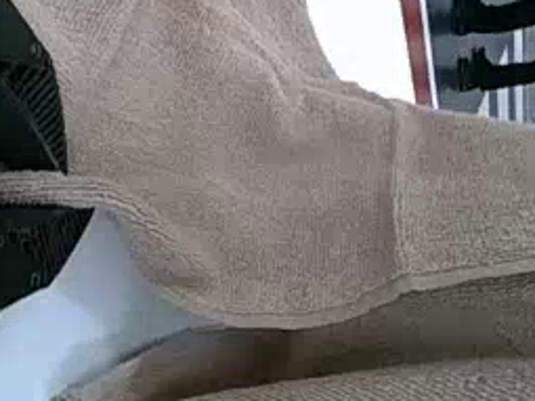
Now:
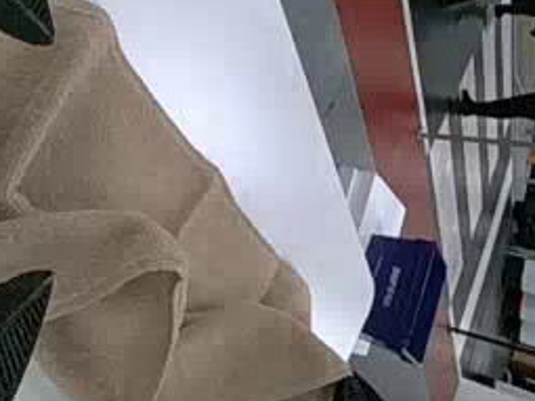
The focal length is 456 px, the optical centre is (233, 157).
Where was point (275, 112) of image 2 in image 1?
out of view
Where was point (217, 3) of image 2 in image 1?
out of view
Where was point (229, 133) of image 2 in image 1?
out of view
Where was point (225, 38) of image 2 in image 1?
out of view
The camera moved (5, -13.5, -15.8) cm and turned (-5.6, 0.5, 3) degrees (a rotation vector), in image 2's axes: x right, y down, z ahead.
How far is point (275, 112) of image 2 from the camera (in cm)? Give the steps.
Match in image 1: out of view, so can't triangulate
Estimated depth: about 52.3 cm
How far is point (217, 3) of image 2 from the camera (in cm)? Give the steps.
Match in image 1: out of view, so can't triangulate
Estimated depth: about 42.9 cm
